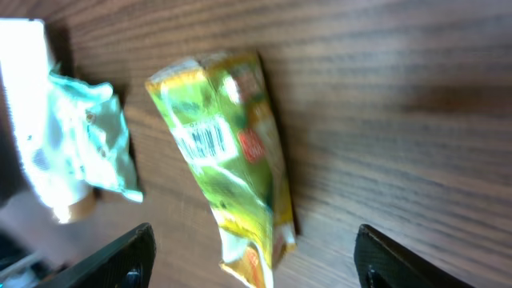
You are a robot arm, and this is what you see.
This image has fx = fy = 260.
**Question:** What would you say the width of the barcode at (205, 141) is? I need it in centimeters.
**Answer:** About 2.1 cm.

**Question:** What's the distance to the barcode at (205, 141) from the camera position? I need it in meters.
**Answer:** About 0.122 m.

